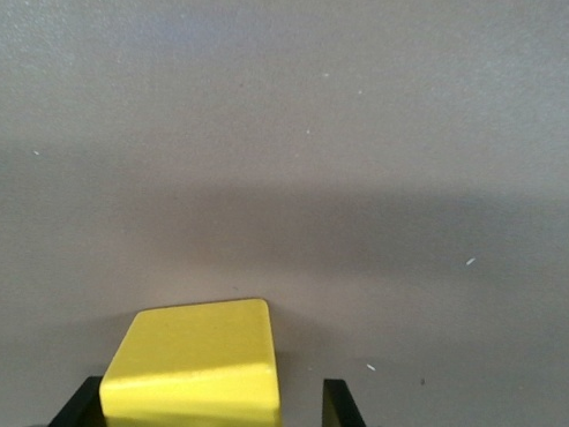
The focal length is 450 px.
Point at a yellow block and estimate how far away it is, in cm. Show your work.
Position in the image: (192, 401)
Edges: (107, 417), (278, 401)
Apparent span = √((278 − 107)² + (417 − 401)²) = 172 px
Physical span ≈ 4.9 cm
Depth = focal length × physical span / apparent span = 450 × 4.9 / 172 = 12.8 cm
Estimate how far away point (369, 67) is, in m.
0.15
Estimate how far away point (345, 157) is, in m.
0.16
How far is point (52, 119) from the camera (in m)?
0.15
